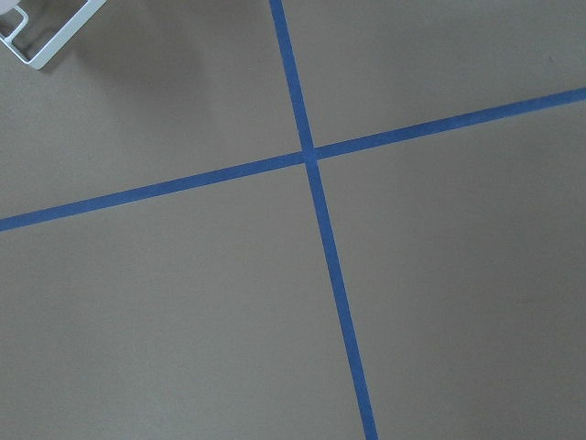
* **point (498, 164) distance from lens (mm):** 338
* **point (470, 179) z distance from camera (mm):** 339
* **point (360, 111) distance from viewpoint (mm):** 341
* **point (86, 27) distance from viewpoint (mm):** 347
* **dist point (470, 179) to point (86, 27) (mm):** 334
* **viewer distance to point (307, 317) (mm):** 346
